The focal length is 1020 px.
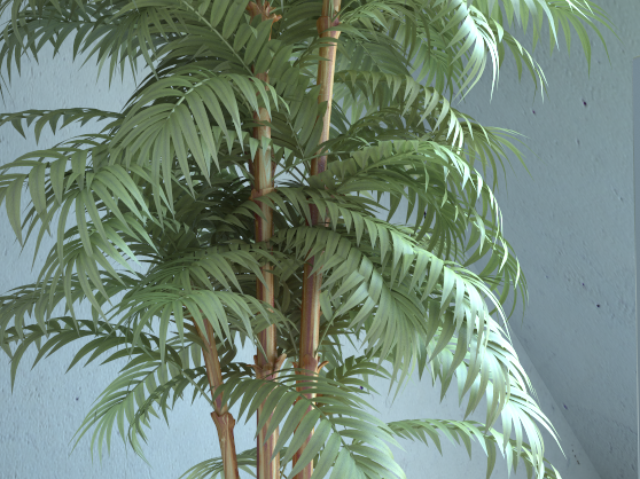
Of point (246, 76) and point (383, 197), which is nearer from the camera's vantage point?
point (246, 76)

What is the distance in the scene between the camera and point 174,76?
1285mm

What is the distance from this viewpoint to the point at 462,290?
3.96ft

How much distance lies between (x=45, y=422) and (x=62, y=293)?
116 centimetres

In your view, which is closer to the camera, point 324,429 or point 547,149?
point 324,429

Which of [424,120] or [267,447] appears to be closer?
[267,447]

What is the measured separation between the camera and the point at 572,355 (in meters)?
2.90

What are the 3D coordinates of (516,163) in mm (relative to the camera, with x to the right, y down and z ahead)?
(498, -193, 2580)

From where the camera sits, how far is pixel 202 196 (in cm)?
143

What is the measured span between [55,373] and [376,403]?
90 cm

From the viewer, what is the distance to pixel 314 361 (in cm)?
144

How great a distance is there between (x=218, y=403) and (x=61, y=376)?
1020 millimetres

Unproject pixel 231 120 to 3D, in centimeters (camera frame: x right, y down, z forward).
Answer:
(-14, -19, 162)

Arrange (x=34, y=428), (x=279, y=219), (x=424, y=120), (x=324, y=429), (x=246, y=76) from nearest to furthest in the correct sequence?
1. (x=324, y=429)
2. (x=246, y=76)
3. (x=279, y=219)
4. (x=34, y=428)
5. (x=424, y=120)

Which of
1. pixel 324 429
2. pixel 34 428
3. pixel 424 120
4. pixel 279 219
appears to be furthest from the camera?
pixel 424 120

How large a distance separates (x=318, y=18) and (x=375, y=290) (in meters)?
0.46

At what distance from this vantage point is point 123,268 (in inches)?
97.3

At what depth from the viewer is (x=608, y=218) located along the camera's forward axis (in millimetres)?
2450

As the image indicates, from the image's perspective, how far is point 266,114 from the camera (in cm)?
143

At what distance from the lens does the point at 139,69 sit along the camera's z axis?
8.29 ft

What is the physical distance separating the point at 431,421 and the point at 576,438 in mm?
1840

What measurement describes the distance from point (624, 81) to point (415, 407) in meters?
1.13

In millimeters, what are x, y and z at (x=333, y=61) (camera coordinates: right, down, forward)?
(19, -259, 1489)
